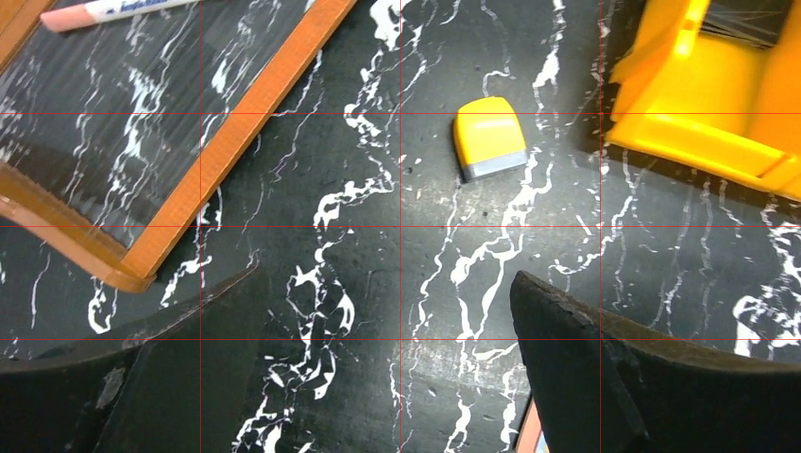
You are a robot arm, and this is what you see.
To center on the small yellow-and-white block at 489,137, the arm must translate right.
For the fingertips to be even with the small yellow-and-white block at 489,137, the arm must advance 0.15m.
